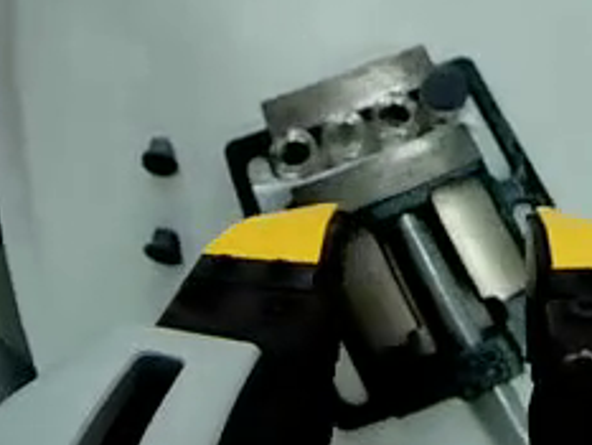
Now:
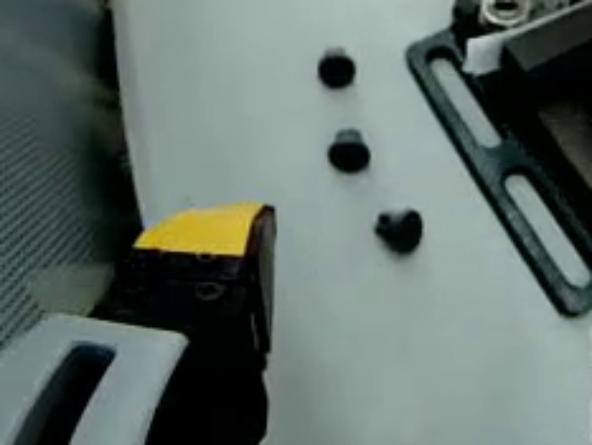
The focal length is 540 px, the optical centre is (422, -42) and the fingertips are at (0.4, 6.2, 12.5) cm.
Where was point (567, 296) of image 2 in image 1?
[351, 413]
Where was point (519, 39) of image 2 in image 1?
[308, 188]
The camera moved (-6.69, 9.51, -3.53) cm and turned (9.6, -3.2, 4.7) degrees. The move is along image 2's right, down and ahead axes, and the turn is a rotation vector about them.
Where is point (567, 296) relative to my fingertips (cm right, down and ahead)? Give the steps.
Same point in image 1: (351, 413)
Lens distortion: too large to triangulate
Estimated depth ≈ 17.1 cm
Right of the camera ≈ 5.5 cm
Down from the camera ≈ 12.8 cm
From the fingertips = (right, down, depth) - fingertips = (5.5, 12.8, 17.1) - (0.4, 6.2, 12.5) = (5.1, 6.6, 4.6) cm
Between the fingers? no
